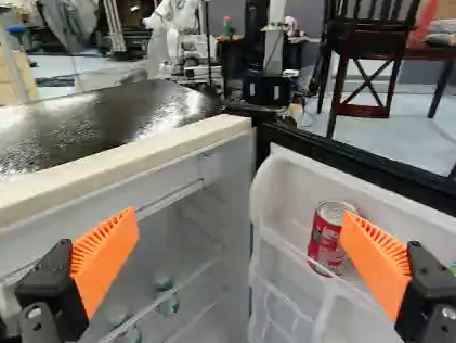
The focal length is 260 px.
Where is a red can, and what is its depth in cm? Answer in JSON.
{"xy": [324, 250], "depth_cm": 35.0}
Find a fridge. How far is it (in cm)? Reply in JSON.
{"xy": [225, 191], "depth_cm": 57.1}
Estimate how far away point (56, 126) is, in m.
0.410
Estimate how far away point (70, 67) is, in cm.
503.7
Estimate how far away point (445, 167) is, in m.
1.835
